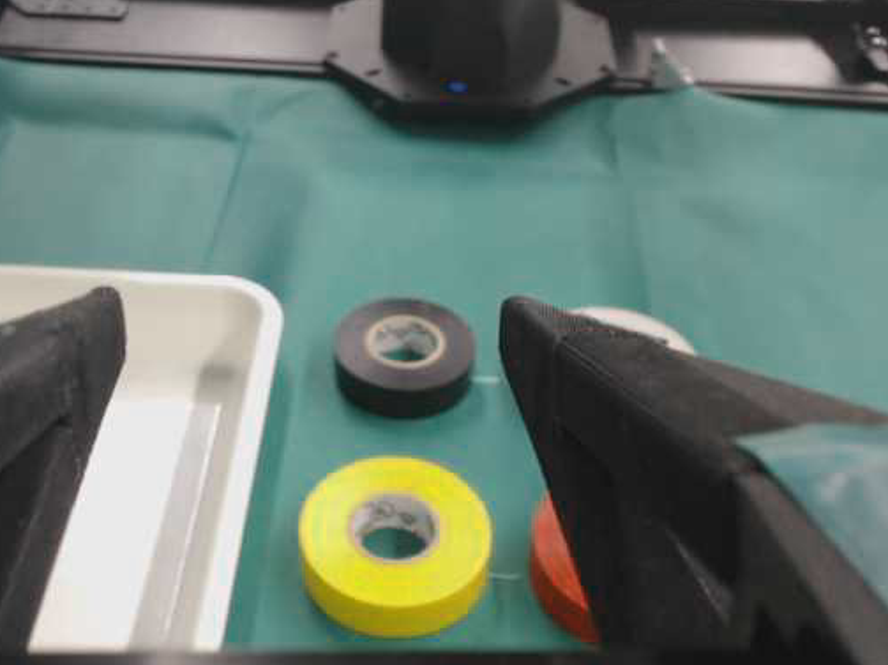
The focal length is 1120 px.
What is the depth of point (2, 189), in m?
0.699
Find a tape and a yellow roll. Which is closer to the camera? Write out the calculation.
Tape: at (403, 350), depth ≈ 55.5 cm
Yellow roll: at (380, 597), depth ≈ 41.4 cm
Comparison: 41.4 < 55.5
Closer to the camera: yellow roll
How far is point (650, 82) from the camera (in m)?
0.780
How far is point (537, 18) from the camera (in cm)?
75.6
